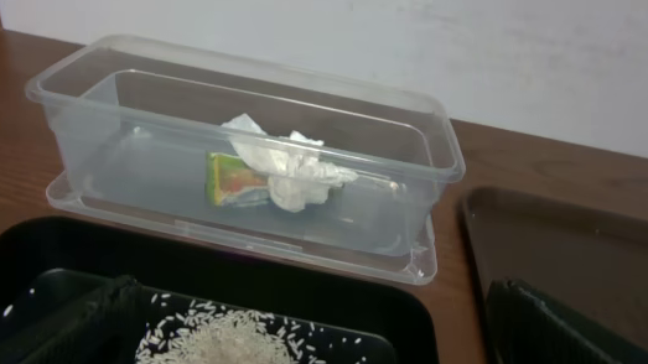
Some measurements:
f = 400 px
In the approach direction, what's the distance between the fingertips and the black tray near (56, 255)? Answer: 14.5cm.
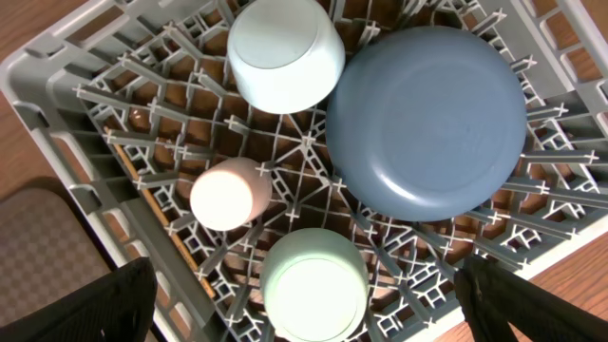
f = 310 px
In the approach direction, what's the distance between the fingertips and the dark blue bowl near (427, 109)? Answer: 20.0cm.
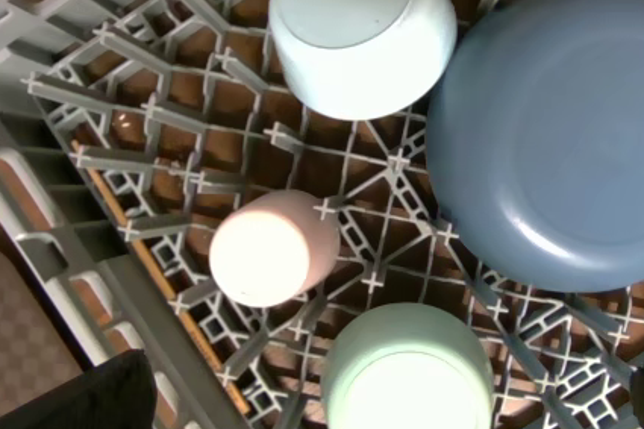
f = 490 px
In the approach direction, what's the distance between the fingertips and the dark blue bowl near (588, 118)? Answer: 19.8cm.
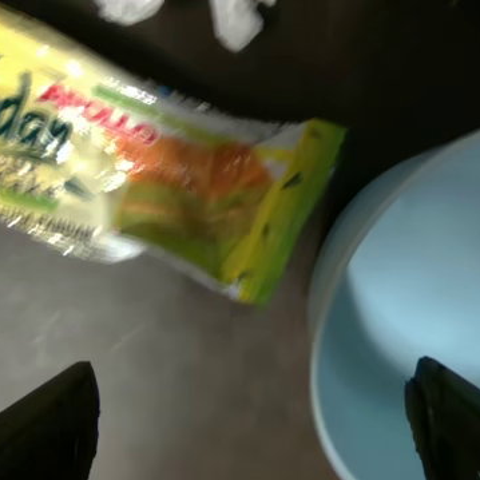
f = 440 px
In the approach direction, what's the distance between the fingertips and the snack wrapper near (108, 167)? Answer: 5.0cm.
